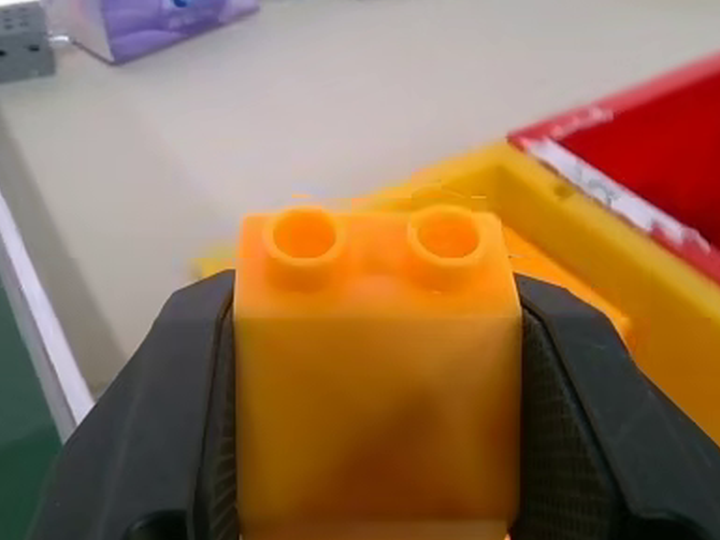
Which object lies further away from the lens, the spot at column 43, row 324 or the spot at column 567, row 378? Format: JSON
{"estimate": "spot at column 43, row 324"}
From this vantage point, how far off is the block at column 376, row 382? I need it in cm. No need to be exact. Format: JSON
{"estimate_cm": 8}
